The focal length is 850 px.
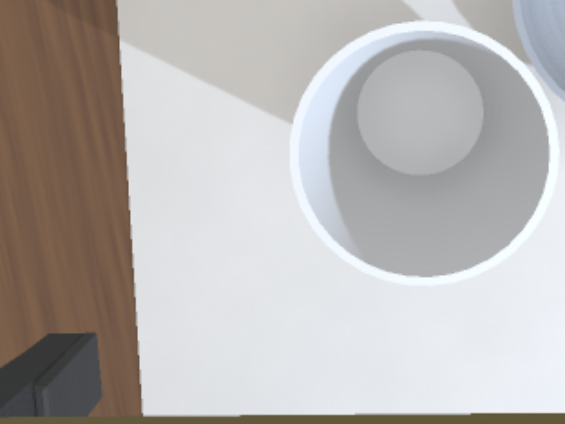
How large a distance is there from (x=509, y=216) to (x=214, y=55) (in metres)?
0.153

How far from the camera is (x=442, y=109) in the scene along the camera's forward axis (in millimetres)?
355

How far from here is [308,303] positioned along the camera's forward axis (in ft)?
1.281

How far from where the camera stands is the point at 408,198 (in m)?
0.338

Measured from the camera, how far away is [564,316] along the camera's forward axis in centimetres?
37.5

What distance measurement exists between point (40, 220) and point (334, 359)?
0.481ft

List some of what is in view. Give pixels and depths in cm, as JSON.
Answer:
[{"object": "cup", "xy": [424, 153], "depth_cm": 36.1}]

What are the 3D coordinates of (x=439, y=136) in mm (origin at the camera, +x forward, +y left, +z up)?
(358, -67, 32)

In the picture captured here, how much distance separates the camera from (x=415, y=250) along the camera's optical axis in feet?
0.964

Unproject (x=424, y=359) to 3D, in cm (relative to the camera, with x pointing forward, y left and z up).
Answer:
(38.9, -6.5, -6.8)

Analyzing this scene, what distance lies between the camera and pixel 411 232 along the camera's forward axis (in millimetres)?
308

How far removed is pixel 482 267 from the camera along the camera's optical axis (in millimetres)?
272

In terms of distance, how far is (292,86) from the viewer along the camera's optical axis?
36.6 cm
